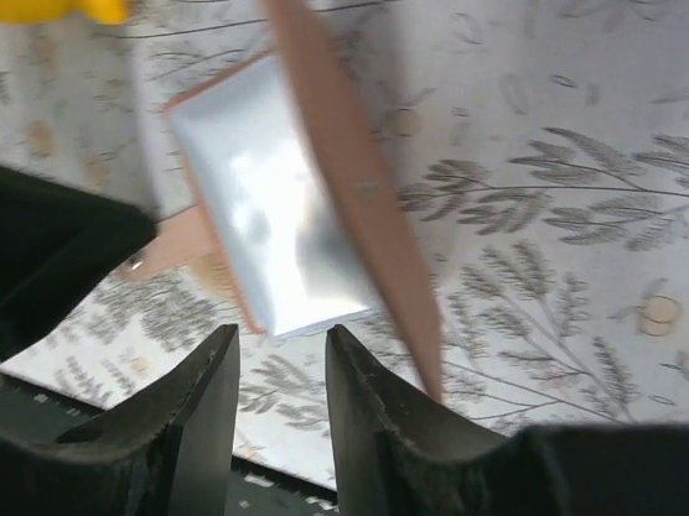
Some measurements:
Please tell me the depth of point x=27, y=395 as seen from the camera.

Around 32.6 cm

Which lies at the greater depth: point x=150, y=189 or point x=386, y=0?

Point x=150, y=189

Estimate the distance between the camera and point x=369, y=81.

Around 18.6 cm

what depth is point x=682, y=411 at

Around 18.2 cm

Estimate depth: point x=8, y=282.

Around 17.9 cm

